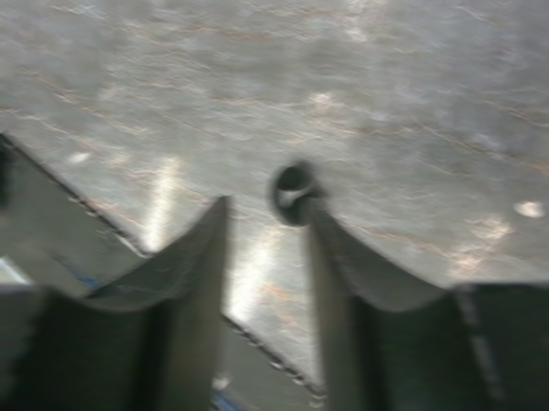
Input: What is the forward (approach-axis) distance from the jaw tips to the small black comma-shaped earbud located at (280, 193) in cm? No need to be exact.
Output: 4 cm or so.
